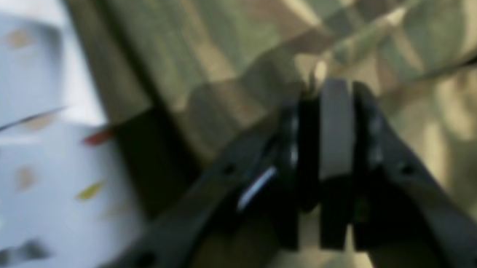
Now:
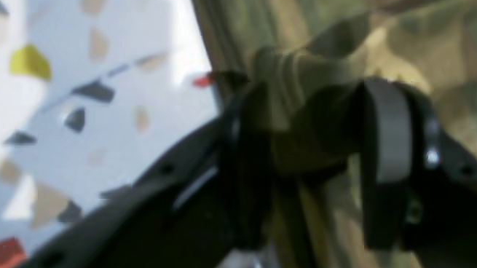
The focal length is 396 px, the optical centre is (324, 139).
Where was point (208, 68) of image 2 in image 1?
[104, 124]
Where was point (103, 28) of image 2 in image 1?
out of view
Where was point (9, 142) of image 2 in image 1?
out of view
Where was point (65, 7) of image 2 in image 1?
out of view
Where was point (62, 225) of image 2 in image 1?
out of view
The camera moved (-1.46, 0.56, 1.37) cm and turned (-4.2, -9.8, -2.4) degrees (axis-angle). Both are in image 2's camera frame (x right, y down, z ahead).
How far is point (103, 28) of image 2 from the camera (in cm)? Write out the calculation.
In image 1: out of view, so can't triangulate
Estimated depth ≈ 12.8 cm
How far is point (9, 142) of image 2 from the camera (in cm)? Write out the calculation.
In image 1: out of view, so can't triangulate
Estimated depth ≈ 12.9 cm
